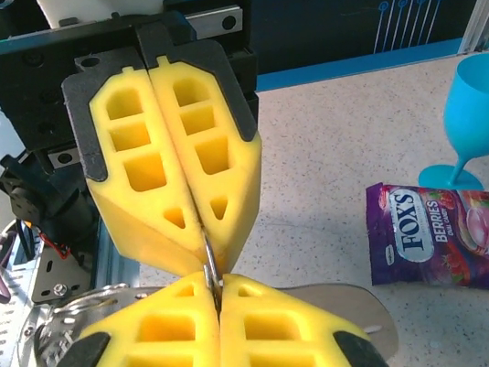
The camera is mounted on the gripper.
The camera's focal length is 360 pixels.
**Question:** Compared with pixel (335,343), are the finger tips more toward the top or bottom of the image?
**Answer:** top

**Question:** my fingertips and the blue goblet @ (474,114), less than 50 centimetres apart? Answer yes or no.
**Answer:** yes

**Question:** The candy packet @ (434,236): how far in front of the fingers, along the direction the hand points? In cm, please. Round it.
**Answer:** 24

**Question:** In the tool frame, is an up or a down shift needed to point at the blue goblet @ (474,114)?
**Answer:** down

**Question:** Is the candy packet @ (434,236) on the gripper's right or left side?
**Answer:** right

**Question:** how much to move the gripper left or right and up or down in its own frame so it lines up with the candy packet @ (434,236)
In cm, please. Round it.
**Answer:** 23 to the right; 17 down

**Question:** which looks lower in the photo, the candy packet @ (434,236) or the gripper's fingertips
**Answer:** the gripper's fingertips

